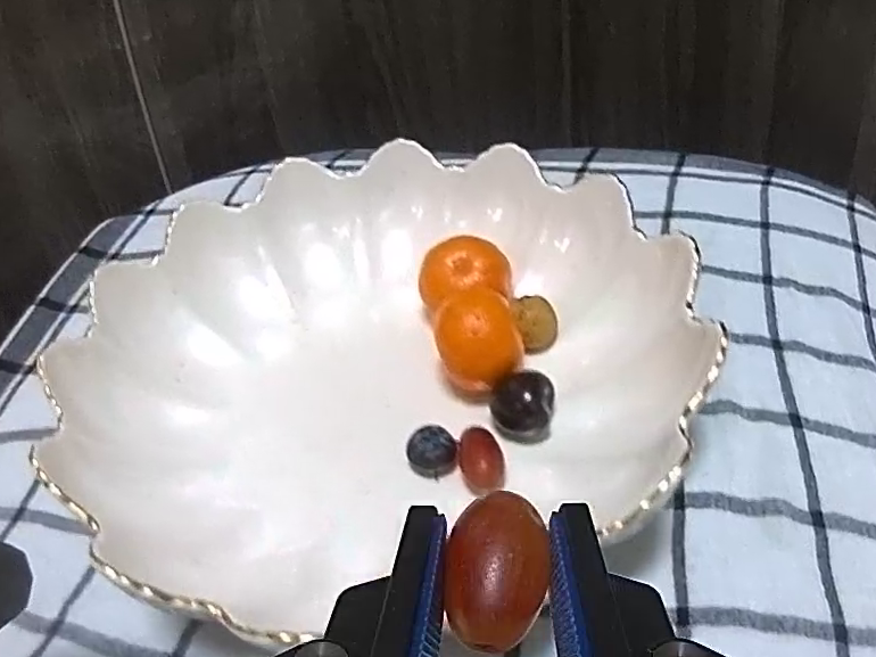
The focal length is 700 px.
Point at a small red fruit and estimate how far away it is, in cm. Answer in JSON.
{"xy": [481, 454], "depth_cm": 27.4}
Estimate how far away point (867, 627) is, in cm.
21.7
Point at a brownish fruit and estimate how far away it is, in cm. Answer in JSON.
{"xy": [538, 321], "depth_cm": 32.8}
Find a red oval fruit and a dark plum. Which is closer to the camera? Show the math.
Red oval fruit: pixel (498, 583), depth ≈ 11.8 cm
Dark plum: pixel (523, 403), depth ≈ 28.8 cm
Comparison: 11.8 < 28.8
Answer: red oval fruit
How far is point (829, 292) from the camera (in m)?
0.361
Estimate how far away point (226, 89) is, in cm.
54.1
